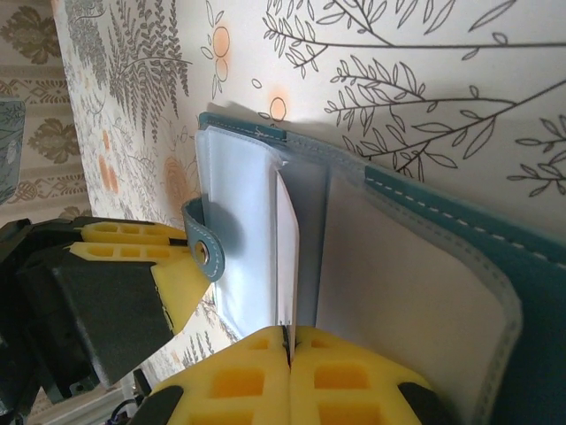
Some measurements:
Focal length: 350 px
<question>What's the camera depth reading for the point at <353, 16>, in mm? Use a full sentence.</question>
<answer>From where the picture was taken, the point at <353, 16> is about 84 mm away.</answer>
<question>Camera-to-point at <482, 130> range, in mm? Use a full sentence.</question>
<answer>The point at <482, 130> is at a depth of 67 mm.</answer>
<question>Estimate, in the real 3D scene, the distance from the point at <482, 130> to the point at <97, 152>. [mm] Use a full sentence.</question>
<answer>A string stretched from the point at <482, 130> to the point at <97, 152> would measure 400 mm.</answer>
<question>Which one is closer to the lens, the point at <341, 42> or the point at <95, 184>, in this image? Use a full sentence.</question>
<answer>Depth-wise, of the point at <341, 42> and the point at <95, 184>, the nearer is the point at <341, 42>.</answer>
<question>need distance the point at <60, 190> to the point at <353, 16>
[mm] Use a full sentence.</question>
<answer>The straight-line distance between the point at <60, 190> and the point at <353, 16> is 590 mm.</answer>
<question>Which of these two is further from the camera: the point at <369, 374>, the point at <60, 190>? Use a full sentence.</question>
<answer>Out of the point at <369, 374> and the point at <60, 190>, the one further from the camera is the point at <60, 190>.</answer>
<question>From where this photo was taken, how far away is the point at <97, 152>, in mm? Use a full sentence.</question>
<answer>The distance between the lens and the point at <97, 152> is 379 mm.</answer>
